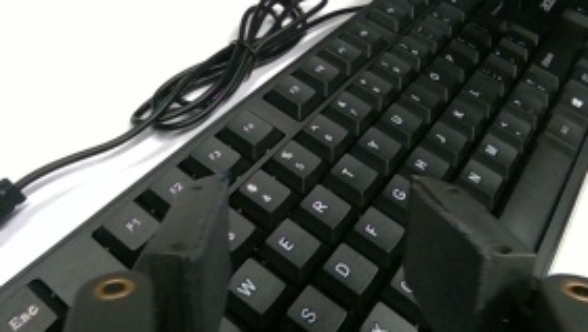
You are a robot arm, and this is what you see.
Query: Is the spot at pixel (538, 299) farther from the camera than the spot at pixel (353, 40)? (yes/no)
Result: No.
Query: dist the spot at pixel (353, 40) to the spot at pixel (370, 261)? A rough figure will do.
Result: Approximately 115 mm.
Query: Looking at this photo, what's the depth of the spot at pixel (370, 261)? A rough figure will do.
Result: Approximately 148 mm.
Query: Nearer to camera: the spot at pixel (158, 85), or the spot at pixel (467, 15)?
Result: The spot at pixel (158, 85).
